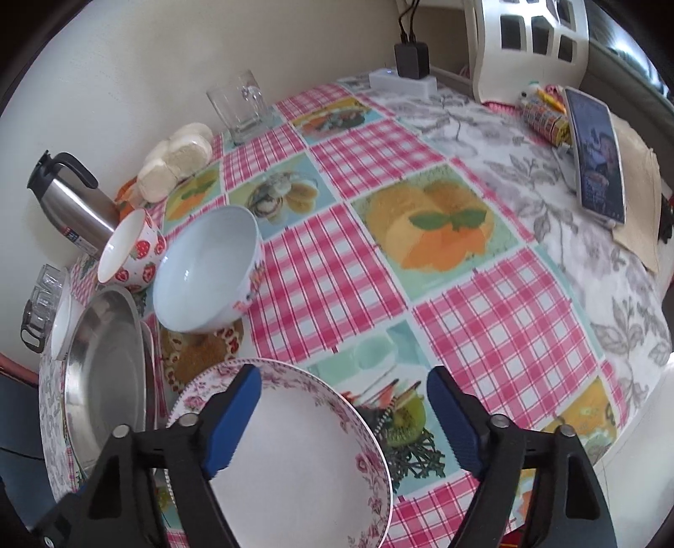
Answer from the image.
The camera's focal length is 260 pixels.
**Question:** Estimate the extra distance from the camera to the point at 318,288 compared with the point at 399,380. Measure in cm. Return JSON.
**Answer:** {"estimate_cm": 4.3}

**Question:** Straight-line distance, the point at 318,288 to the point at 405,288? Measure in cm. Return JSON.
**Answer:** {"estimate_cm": 6.8}

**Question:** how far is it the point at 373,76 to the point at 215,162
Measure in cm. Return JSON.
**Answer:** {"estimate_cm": 30.9}

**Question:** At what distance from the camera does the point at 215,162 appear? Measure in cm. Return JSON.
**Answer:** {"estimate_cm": 35.6}

